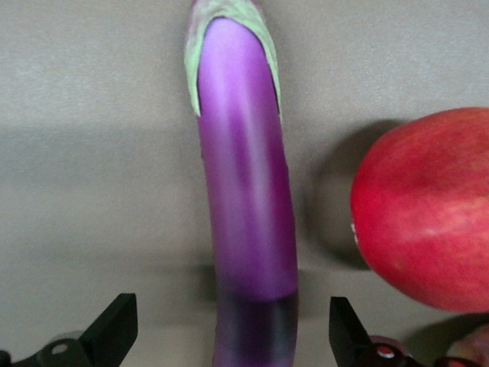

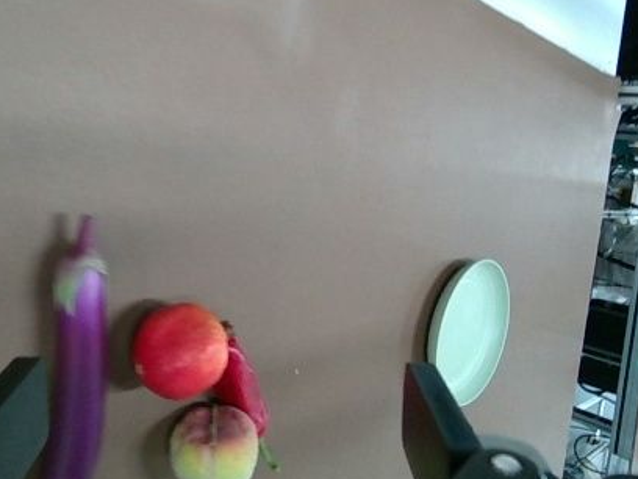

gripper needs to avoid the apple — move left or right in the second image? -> Right
